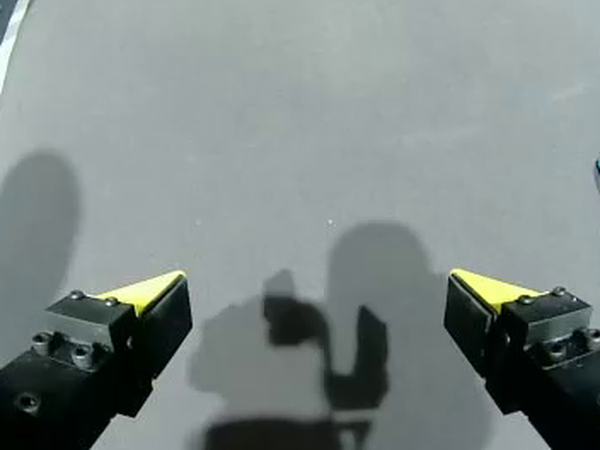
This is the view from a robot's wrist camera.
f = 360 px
| point (387, 5) range from camera | 30 centimeters |
| range to point (321, 401) | 24 centimeters |
| viewer distance to point (539, 74) | 28 centimeters |
| point (597, 312) range from camera | 23 centimeters |
| point (396, 246) distance to camera | 26 centimeters |
